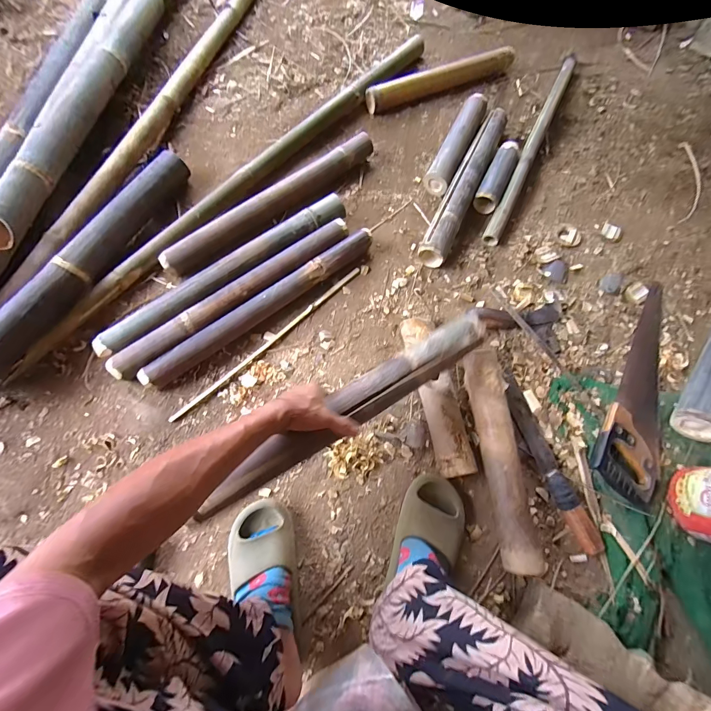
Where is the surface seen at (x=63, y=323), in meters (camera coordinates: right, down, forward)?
(-0.593, -0.065, 0.702)

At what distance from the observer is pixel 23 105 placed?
0.859 metres

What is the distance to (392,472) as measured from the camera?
2.136 ft

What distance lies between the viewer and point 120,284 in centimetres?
74.1

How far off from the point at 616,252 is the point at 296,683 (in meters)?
1.052

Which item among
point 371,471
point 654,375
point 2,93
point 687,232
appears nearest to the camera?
point 371,471

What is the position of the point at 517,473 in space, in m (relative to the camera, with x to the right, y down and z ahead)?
(0.282, 0.205, 0.600)

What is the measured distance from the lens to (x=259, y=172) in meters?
0.861

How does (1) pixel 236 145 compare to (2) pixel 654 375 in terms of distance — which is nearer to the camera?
(2) pixel 654 375

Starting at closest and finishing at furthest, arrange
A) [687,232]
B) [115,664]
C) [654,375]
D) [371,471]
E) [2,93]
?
[115,664]
[371,471]
[654,375]
[687,232]
[2,93]

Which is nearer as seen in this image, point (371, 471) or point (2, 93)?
point (371, 471)

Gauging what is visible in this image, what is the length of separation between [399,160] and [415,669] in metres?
1.057

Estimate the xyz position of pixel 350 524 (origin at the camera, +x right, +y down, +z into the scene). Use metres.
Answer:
(-0.009, 0.306, 0.625)

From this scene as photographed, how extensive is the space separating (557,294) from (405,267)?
1.139ft

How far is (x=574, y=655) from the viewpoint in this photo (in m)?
0.531

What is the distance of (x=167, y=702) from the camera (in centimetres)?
32.1

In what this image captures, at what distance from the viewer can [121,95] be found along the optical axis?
3.169 ft

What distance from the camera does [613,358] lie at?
726 mm

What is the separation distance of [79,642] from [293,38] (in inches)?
57.65

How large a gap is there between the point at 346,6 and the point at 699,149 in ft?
3.734

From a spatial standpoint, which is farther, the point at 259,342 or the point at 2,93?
the point at 2,93

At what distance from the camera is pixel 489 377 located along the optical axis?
2.136 feet

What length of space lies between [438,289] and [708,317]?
601mm
